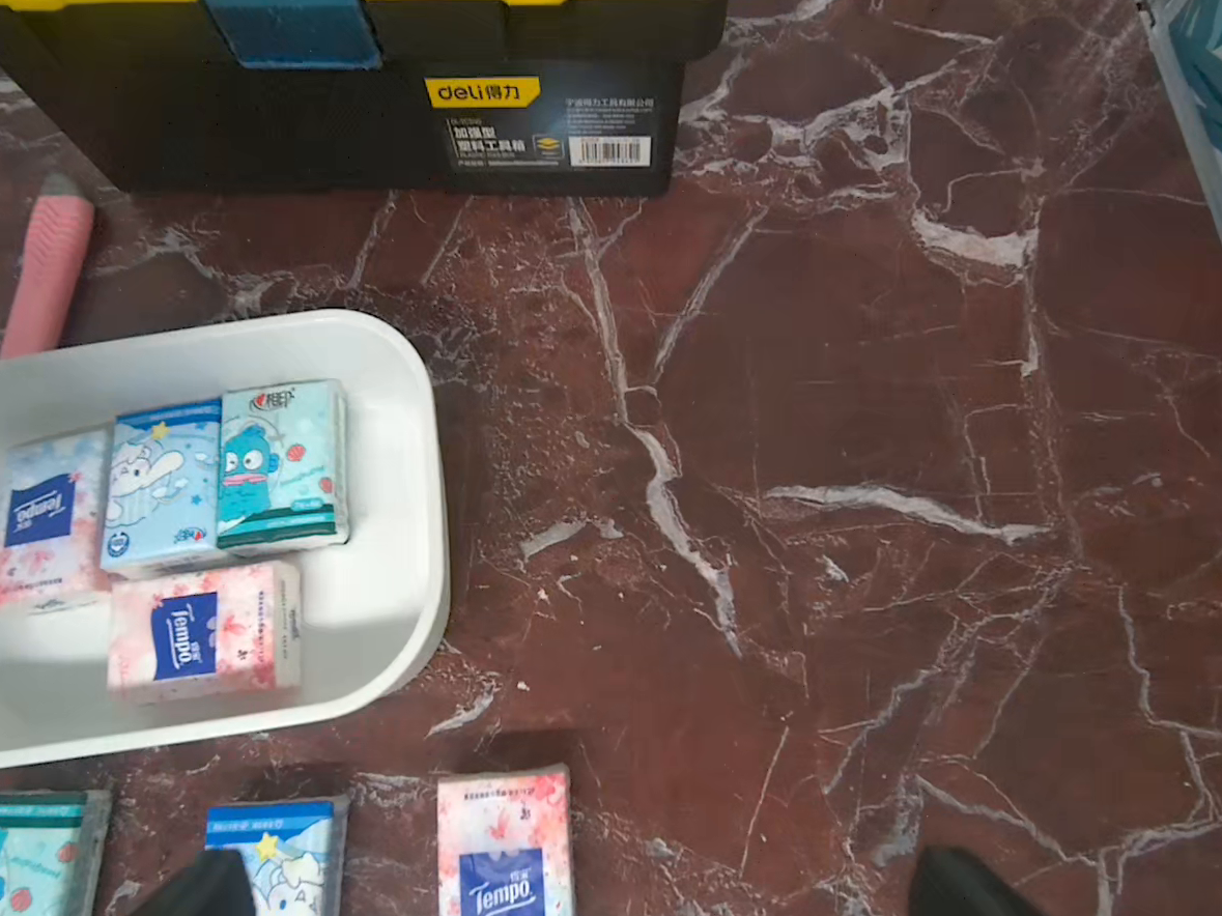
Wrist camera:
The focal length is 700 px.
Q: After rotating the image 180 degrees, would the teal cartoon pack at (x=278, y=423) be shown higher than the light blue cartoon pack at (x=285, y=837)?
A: no
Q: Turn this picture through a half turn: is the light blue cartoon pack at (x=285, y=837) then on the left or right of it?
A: right
